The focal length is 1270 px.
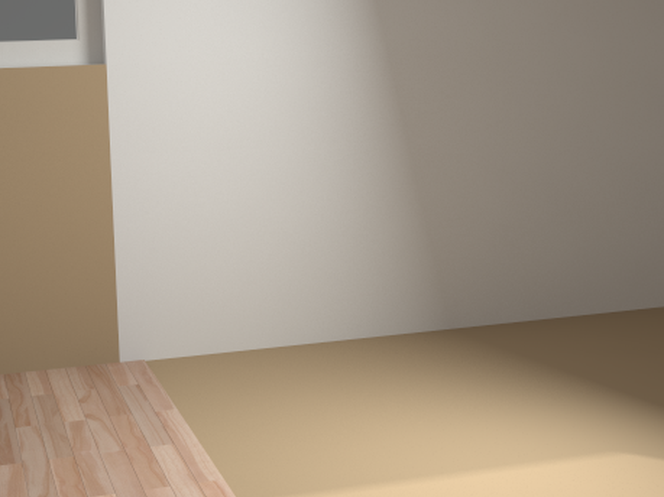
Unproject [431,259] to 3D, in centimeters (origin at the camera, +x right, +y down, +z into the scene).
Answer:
(47, 5, 600)

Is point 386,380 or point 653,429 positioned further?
point 386,380

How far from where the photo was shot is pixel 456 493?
3.93m

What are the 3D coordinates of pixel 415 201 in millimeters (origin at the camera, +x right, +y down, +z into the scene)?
(390, -222, 5932)

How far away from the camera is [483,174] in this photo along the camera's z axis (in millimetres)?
6013

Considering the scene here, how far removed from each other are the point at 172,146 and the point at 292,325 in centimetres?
99

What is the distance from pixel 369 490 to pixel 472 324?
223 cm

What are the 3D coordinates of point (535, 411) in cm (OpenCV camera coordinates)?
(75, 59, 474)

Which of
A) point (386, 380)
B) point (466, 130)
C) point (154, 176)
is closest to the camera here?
point (386, 380)

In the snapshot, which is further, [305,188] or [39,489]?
[305,188]

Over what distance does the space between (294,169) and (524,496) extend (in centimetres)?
227

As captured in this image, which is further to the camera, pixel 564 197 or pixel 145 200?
pixel 564 197

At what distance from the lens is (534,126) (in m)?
6.06

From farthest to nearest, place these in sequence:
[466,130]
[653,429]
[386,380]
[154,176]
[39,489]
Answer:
[466,130], [154,176], [386,380], [653,429], [39,489]

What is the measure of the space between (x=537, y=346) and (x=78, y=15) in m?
2.48

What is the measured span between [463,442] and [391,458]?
291mm

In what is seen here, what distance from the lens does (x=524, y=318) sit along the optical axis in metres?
6.19

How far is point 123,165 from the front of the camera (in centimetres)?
551

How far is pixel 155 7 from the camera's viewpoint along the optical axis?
17.8 ft

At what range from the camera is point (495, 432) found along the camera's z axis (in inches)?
177

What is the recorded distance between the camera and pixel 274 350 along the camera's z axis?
5781 millimetres

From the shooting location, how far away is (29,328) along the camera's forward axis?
18.0ft

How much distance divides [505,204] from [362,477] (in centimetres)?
230
